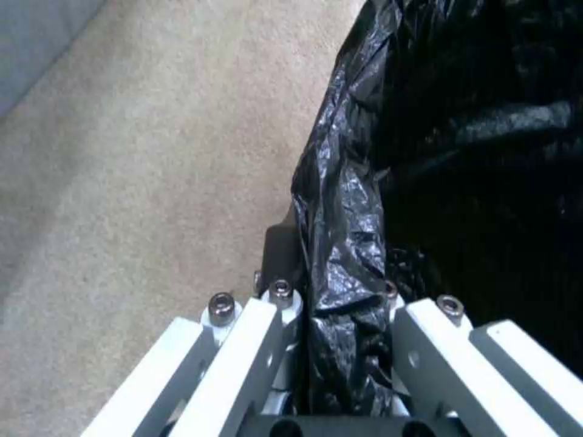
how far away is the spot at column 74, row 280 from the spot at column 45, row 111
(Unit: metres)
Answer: 0.175
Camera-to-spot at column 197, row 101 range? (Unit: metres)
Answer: 0.405
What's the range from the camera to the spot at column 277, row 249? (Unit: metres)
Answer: 0.113
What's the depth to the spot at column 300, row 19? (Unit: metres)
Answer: 0.489
